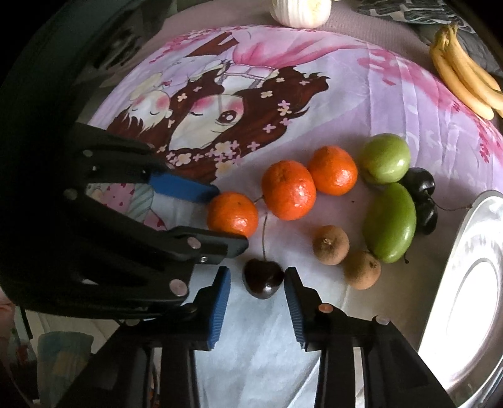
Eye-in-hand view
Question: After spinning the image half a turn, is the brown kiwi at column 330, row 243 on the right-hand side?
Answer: No

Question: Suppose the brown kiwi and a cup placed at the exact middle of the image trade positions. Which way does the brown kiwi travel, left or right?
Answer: Left

